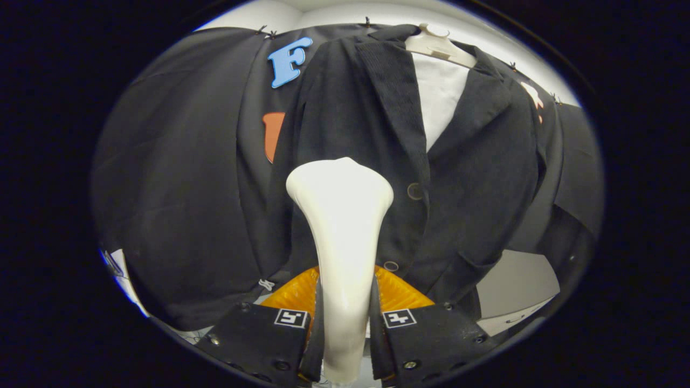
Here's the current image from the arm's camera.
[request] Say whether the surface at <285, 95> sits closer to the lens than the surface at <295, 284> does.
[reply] nope
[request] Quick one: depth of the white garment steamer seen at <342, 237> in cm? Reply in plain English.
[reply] Looking through the camera, the white garment steamer seen at <342, 237> is about 11.4 centimeters away.
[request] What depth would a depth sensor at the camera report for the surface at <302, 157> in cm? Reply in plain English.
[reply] The distance between the camera and the surface at <302, 157> comes out to 20.2 centimeters.
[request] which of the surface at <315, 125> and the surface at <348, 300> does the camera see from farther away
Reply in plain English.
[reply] Between the surface at <315, 125> and the surface at <348, 300>, the one lying at greater depth is the surface at <315, 125>.
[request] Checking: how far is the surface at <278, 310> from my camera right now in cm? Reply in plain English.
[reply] The distance between the camera and the surface at <278, 310> comes out to 6.1 centimeters.
